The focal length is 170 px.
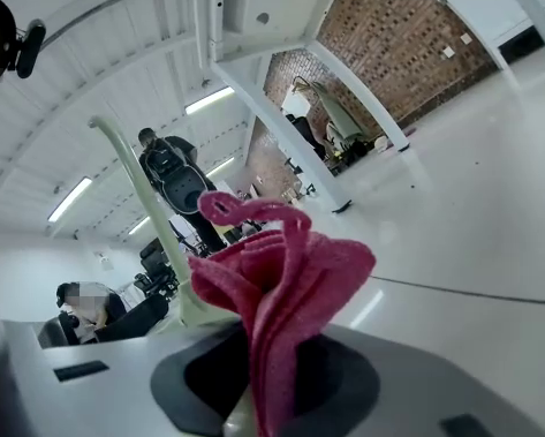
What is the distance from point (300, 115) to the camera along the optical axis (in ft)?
8.54

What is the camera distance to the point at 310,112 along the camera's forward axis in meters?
2.90

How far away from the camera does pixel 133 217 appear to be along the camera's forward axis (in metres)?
4.84

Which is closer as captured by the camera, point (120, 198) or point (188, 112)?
point (188, 112)

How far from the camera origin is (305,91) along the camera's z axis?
229.7cm

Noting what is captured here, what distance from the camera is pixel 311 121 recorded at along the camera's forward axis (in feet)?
9.90

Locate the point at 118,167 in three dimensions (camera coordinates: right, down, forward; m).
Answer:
(-3.101, -1.081, 2.750)

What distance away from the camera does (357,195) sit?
1.802ft

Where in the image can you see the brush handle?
[142,191]

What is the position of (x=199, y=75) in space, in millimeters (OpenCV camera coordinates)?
(-1281, -2618, 2537)

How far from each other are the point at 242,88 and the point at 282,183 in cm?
507.9

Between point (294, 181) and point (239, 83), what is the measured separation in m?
4.50

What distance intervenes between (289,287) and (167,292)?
3.49 m

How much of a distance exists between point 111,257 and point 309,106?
6096mm

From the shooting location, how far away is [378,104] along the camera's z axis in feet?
2.10

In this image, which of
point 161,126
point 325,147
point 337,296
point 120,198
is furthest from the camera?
point 120,198

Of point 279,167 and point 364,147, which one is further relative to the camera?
point 279,167

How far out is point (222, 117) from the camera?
4122mm
